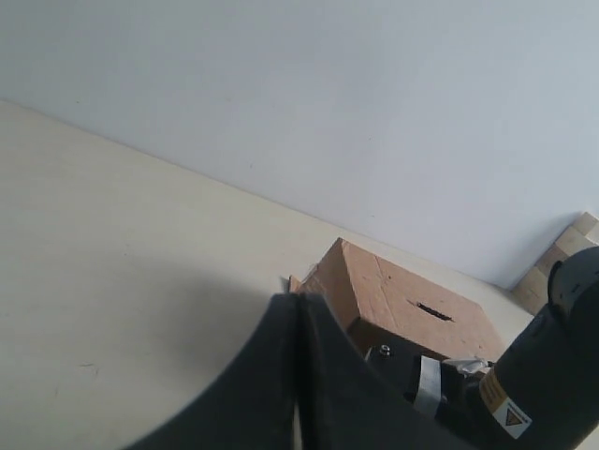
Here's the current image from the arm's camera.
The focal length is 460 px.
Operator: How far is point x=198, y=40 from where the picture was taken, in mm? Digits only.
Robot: 612
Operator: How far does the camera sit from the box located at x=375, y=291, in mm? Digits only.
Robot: 430
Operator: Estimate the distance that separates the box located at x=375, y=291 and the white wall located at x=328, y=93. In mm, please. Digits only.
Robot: 358
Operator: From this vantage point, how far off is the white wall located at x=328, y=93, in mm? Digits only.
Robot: 688
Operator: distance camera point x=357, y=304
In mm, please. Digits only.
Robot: 388
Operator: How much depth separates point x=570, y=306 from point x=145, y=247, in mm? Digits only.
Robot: 250
